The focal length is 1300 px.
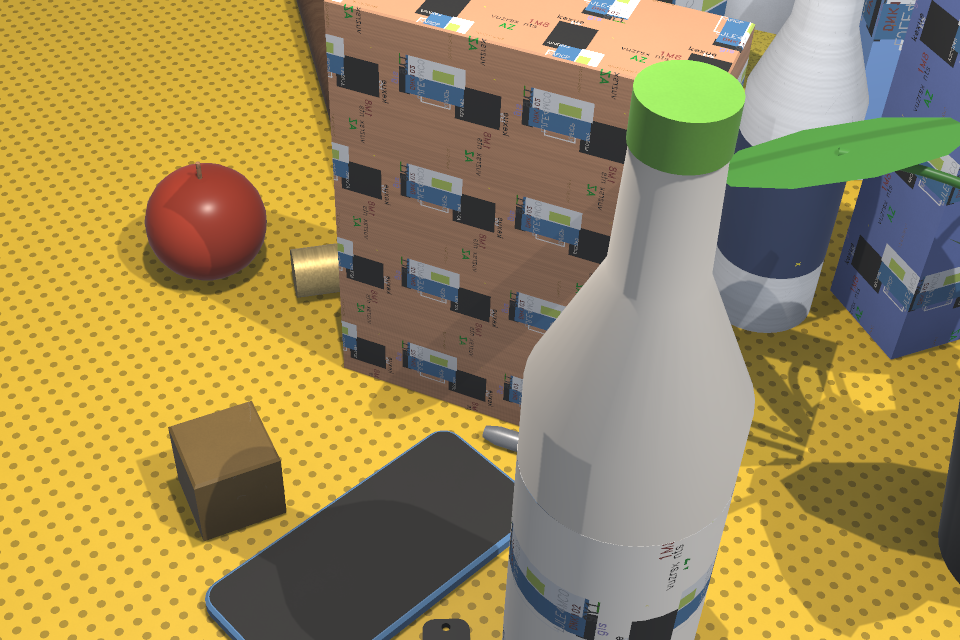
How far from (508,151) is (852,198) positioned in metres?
0.34

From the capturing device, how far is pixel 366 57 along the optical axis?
0.55m

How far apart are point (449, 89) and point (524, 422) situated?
0.17m

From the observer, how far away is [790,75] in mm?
617

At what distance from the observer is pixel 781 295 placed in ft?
2.29

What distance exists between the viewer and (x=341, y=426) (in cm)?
65.7

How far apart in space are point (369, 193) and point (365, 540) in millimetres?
159

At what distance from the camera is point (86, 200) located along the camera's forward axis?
781mm

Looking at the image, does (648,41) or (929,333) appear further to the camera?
(929,333)

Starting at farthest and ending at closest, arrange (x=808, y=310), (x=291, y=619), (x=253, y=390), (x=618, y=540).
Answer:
(x=808, y=310) > (x=253, y=390) > (x=291, y=619) > (x=618, y=540)

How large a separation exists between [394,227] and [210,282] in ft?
0.56

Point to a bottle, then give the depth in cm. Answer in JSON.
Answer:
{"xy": [637, 393], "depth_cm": 39.1}

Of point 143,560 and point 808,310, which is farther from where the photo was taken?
point 808,310

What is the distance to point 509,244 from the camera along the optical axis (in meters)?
0.58

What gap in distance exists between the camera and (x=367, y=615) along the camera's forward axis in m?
0.57

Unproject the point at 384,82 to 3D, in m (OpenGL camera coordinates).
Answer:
(-0.040, 0.101, -0.551)

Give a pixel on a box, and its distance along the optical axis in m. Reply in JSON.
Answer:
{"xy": [484, 172], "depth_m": 0.561}

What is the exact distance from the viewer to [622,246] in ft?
1.23

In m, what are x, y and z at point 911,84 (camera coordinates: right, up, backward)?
(0.210, 0.115, -0.633)
